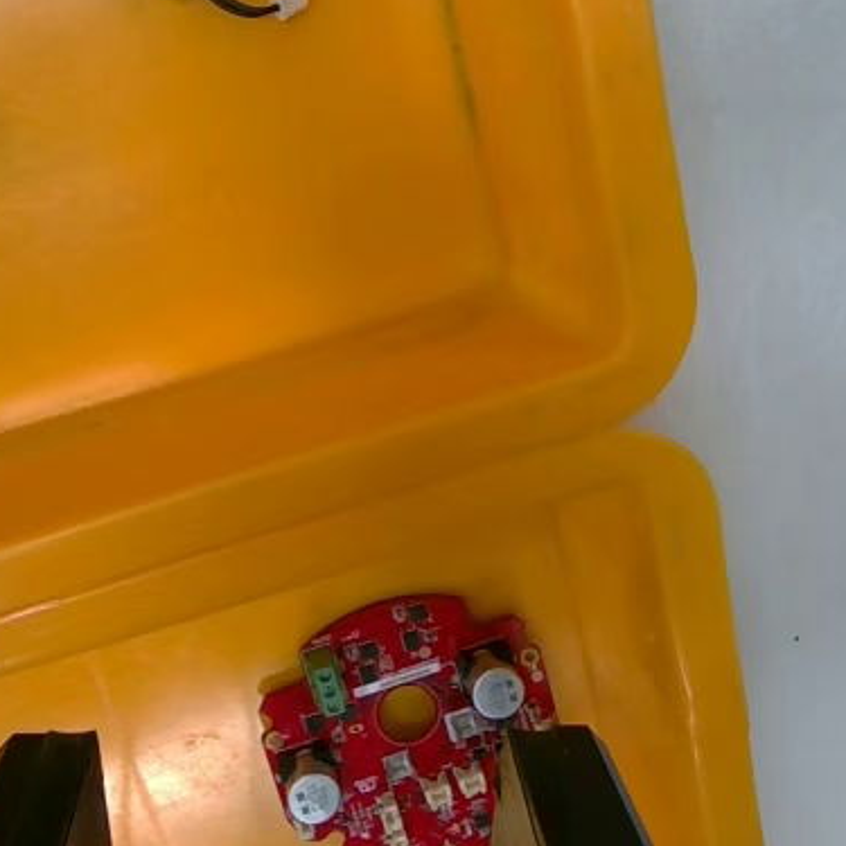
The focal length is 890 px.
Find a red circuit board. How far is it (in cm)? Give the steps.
Location: (404, 732)
Opposite edges: (343, 834), (465, 605)
Size in pixels = √((465 - 343)² + (834 - 605)²) = 259 px
Actual size ≈ 8.3 cm
Depth = focal length × actual size / size in pixels = 890 × 8.3 / 259 = 28.5 cm
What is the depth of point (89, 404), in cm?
24.7
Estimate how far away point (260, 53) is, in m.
0.230
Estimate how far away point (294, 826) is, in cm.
26.7
